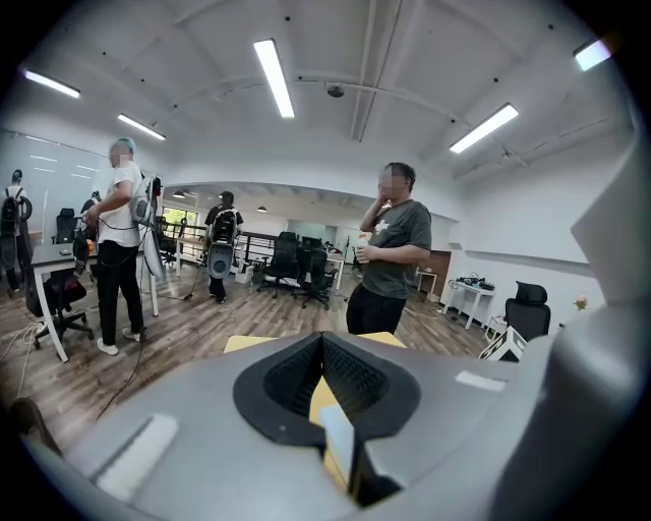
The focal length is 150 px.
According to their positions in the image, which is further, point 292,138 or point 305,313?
point 292,138

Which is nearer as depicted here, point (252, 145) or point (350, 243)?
point (252, 145)

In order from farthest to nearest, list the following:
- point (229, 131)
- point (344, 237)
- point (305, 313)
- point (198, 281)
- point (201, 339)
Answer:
point (344, 237), point (229, 131), point (198, 281), point (305, 313), point (201, 339)

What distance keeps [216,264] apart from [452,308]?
495.8 cm

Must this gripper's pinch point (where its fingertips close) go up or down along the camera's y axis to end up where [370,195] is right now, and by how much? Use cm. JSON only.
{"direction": "up", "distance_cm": 134.6}

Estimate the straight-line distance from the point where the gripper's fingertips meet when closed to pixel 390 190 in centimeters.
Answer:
100.7

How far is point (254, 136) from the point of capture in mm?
2892

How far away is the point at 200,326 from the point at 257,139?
3.831 metres

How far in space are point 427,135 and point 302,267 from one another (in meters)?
3.505

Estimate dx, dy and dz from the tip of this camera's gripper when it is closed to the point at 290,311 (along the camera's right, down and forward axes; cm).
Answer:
(-45.4, 74.1, 202.2)

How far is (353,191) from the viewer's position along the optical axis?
3025mm

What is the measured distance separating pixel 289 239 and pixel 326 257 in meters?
1.176

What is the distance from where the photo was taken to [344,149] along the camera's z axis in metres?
2.911

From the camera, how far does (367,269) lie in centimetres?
96.5

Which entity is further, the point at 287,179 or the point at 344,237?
the point at 344,237

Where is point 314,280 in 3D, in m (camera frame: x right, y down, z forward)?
(-0.095, 0.342, 2.245)

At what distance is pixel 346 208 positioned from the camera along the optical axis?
203.96 inches

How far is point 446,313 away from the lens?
2.767m

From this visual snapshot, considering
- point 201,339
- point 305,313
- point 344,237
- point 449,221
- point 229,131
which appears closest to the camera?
point 201,339

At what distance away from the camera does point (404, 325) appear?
2181mm

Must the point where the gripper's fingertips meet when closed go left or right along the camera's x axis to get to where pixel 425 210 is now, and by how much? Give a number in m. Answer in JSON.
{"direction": "right", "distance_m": 0.601}

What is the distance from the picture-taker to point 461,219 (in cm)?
292.3

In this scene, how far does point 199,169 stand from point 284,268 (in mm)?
3541

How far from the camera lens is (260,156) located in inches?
117.67

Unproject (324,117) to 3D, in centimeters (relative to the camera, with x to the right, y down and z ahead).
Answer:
(7.8, -285.8, 249.2)

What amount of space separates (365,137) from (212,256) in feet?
12.185

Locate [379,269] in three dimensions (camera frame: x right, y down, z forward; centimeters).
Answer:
(34.8, 7.1, 87.3)
